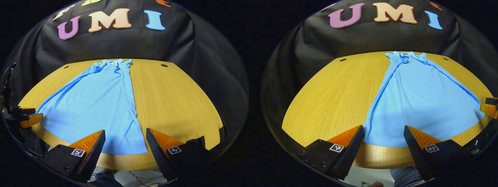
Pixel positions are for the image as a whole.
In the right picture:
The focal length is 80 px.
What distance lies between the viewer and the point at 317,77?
0.38 meters

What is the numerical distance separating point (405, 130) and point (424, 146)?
0.06m

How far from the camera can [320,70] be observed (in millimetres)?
469

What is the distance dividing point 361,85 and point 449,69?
474 millimetres

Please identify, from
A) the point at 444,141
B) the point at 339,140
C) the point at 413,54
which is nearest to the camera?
the point at 444,141

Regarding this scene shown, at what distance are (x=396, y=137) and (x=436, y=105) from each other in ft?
0.42

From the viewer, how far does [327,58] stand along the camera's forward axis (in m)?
0.60

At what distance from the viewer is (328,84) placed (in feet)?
1.00

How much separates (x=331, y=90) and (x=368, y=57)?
355mm

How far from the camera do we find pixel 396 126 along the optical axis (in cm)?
14.3

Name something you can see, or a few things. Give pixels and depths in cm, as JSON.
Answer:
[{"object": "wooden table", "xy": [332, 96], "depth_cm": 24.1}]

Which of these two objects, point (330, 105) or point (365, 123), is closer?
point (365, 123)

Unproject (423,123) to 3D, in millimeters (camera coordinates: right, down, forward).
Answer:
(98, 69, 133)

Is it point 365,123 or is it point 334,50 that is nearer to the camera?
point 365,123

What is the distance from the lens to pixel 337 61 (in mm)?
544

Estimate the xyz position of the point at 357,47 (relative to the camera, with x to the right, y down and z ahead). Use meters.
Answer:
(-0.139, -0.412, 0.566)

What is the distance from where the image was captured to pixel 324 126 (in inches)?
6.28

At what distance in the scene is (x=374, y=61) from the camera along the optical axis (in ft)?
1.36
